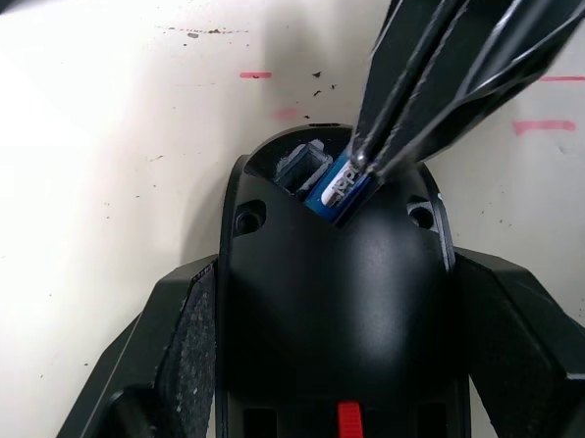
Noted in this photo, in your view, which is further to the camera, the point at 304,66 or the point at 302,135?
the point at 304,66

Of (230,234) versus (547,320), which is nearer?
(547,320)

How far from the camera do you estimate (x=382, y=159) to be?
7.7cm

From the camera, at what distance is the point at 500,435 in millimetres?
71

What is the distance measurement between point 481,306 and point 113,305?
91mm

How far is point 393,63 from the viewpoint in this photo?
72 mm

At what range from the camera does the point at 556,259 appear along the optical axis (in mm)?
108

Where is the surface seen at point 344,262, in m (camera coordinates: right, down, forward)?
(0.011, 0.010, 0.085)

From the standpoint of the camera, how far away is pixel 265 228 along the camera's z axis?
88 millimetres

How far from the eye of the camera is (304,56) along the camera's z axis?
136 mm

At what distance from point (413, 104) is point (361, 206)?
2.7 cm

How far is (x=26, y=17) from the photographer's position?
0.14 m

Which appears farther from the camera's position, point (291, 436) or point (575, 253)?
point (575, 253)

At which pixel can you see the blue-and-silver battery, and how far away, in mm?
(337, 192), 89 mm

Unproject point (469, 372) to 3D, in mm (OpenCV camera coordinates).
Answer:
(39, 34, 83)

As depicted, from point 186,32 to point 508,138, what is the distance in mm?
118

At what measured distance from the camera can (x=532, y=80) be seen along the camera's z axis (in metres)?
0.07

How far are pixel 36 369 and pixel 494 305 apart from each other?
109 mm
